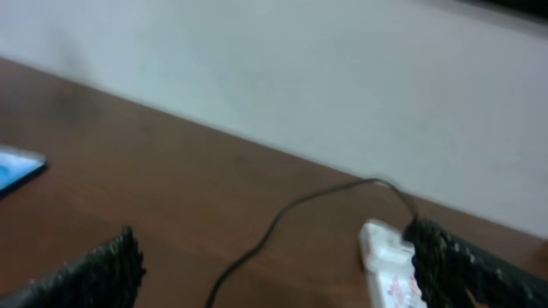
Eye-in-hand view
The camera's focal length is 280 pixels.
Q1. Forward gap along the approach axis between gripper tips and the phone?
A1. about 24.8 cm

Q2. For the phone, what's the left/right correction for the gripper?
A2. left by 32.8 cm

